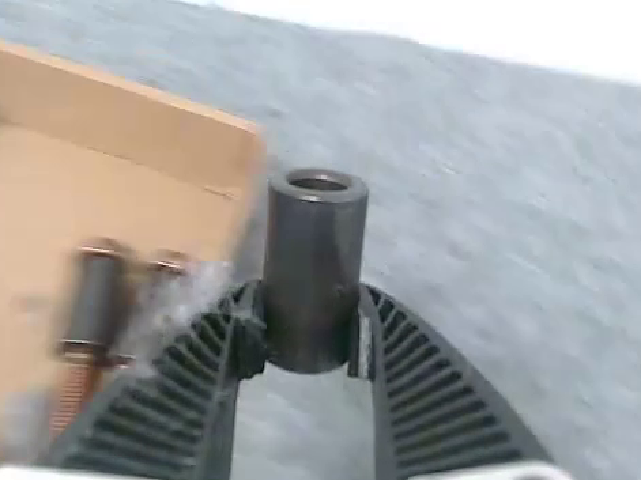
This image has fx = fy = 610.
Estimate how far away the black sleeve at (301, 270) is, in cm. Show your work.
True size ≈ 1.8 cm
Edges: (263, 267), (359, 275)
Apparent size = sqrt((359 - 263)^2 + (275 - 267)^2) = 96 px
Distance from the camera = focal length * true size / apparent size = 610 * 1.8 / 96 = 11.4 cm
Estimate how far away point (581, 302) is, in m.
0.282
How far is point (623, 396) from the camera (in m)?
0.252
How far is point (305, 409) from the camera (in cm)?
21.1
